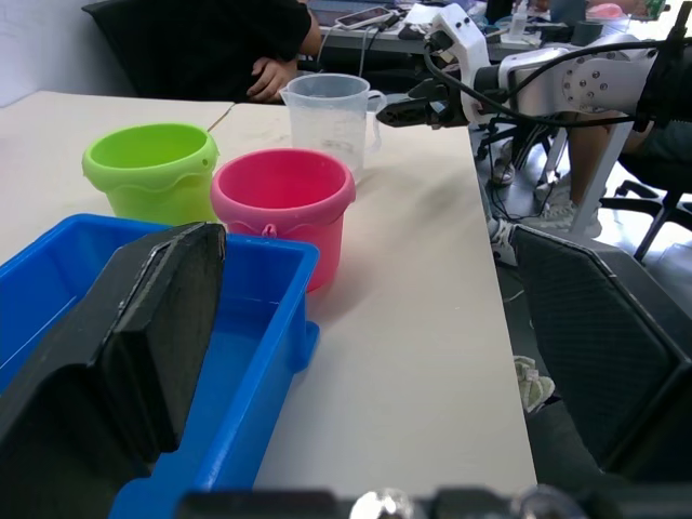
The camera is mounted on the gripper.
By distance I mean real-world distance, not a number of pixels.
[request] Tell me how far it is between the point at 616,236 and the point at 350,480.
[reply] about 1.606 m
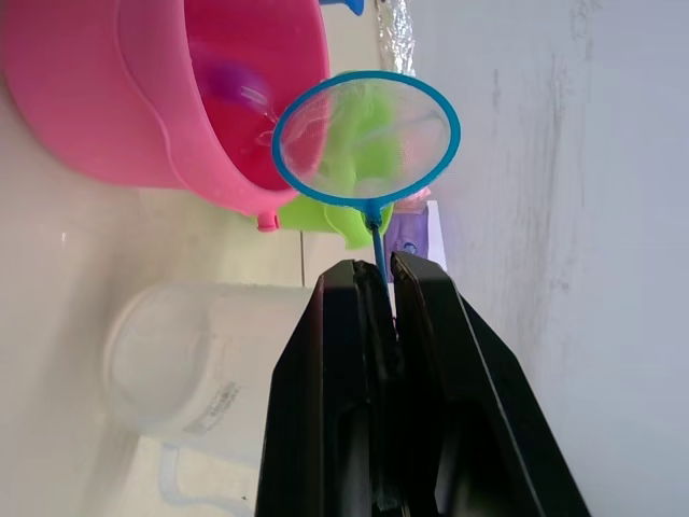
[request] Tell me how far it is between the point at 126,28 and the point at 453,223.
[reply] about 0.706 m
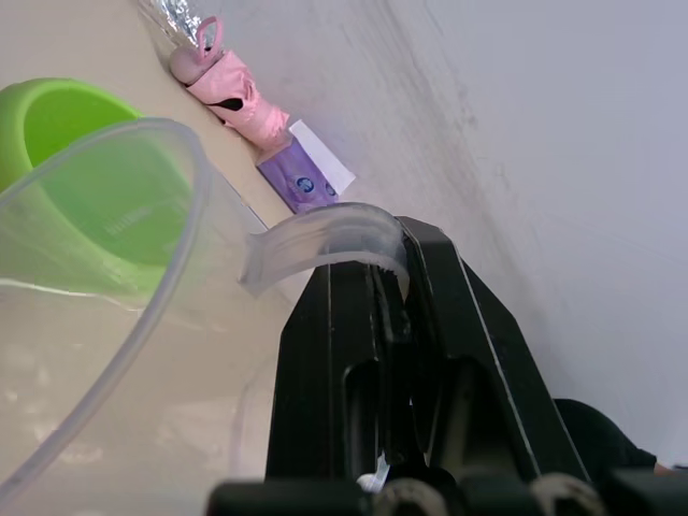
[request] Tell me how far it is between the point at 173,86 and the point at 446,79.
[reply] about 0.393 m
